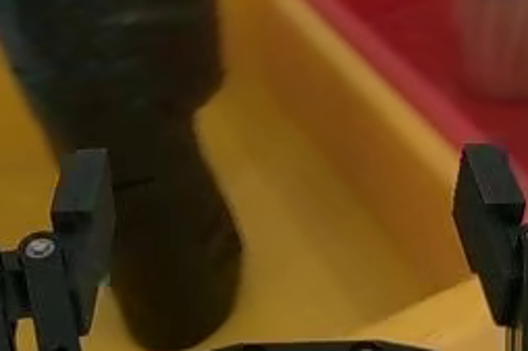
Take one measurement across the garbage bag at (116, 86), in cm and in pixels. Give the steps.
Actual size ≈ 6.5 cm
Endpoints: (39, 122), (222, 37)
Size in pixels = √((222 - 39)² + (122 - 37)²) = 202 px
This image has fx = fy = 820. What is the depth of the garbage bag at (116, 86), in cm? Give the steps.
Distance = focal length · actual size / size in pixels = 820 · 6.5 / 202 = 26.4 cm
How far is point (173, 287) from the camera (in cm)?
30.4
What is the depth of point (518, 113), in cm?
41.3
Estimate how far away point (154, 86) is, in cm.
25.8
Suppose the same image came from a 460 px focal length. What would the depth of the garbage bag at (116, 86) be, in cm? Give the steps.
Distance = focal length · actual size / size in pixels = 460 · 6.5 / 202 = 14.8 cm
